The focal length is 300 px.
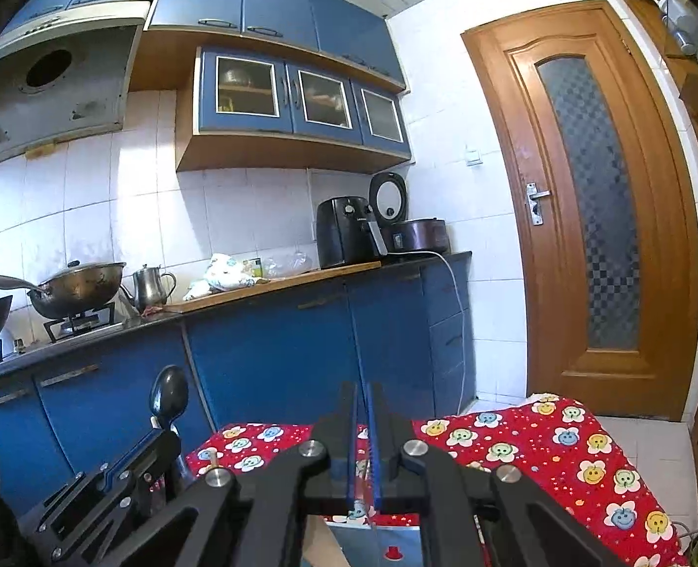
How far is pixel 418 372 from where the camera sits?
43.16 inches

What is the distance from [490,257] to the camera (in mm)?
1299

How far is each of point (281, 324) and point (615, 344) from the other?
129.4 cm

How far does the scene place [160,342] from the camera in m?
0.529

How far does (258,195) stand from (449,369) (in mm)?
1138

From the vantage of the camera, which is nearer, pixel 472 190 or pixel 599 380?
pixel 599 380

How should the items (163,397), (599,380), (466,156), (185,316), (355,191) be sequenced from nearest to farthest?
(163,397) → (185,316) → (599,380) → (466,156) → (355,191)

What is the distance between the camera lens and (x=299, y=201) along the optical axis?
1.384 meters

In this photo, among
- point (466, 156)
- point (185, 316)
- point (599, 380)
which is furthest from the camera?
point (466, 156)

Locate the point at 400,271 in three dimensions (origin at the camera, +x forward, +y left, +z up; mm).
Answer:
(1045, -179, 42)

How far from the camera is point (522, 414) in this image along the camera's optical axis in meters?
0.334

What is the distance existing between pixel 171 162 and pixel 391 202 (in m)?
1.055

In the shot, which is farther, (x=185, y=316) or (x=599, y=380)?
(x=599, y=380)

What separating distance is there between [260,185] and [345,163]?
454 millimetres

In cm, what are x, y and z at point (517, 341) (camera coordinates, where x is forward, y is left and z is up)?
(125.1, -79.6, -26.1)

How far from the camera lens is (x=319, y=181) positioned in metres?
1.458

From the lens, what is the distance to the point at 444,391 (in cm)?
122.6

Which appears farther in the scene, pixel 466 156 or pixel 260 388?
pixel 466 156

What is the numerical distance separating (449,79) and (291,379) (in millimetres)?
1546

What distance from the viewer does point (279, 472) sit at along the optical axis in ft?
0.208

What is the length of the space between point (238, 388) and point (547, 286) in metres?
1.208

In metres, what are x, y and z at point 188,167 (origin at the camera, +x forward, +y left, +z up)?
(1.008, 0.628, 0.471)

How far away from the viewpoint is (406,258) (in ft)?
4.083
